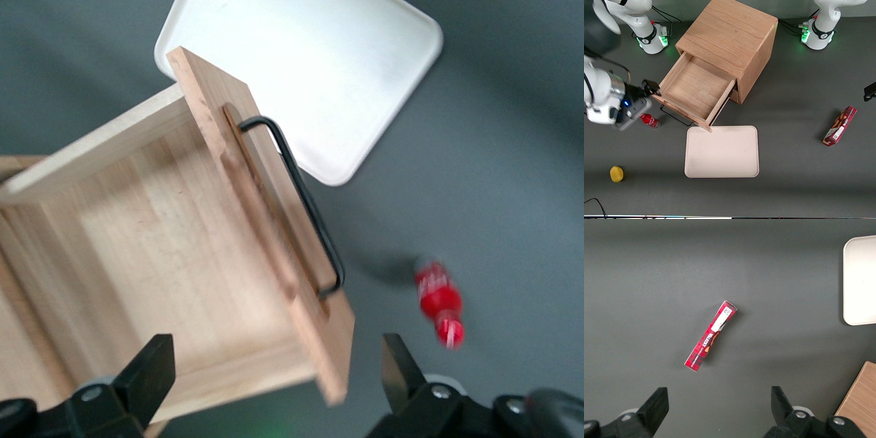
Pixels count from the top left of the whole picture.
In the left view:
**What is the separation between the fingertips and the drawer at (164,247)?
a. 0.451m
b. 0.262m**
b

